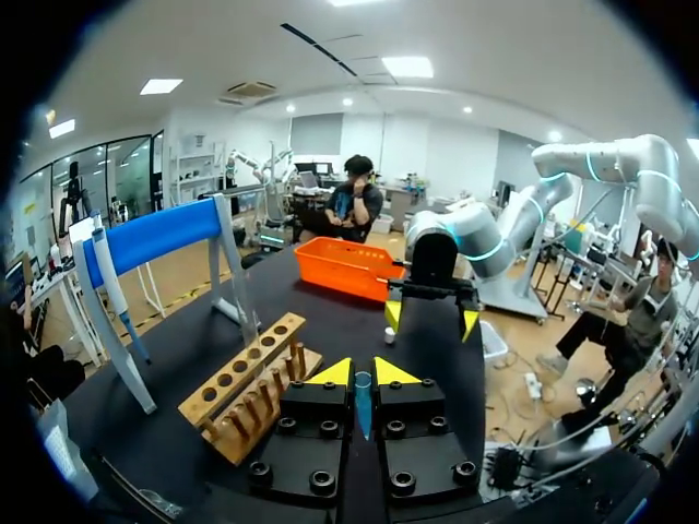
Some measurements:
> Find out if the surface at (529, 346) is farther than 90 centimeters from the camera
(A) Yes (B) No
A
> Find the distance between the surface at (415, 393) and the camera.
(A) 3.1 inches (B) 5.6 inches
A
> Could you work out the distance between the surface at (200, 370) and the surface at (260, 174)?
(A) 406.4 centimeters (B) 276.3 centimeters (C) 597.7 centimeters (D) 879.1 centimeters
B
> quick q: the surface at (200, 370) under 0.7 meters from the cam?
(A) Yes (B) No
A
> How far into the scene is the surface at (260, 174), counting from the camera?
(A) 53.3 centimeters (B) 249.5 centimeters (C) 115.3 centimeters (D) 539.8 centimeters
B
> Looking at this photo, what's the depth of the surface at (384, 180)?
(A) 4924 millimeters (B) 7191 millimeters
A
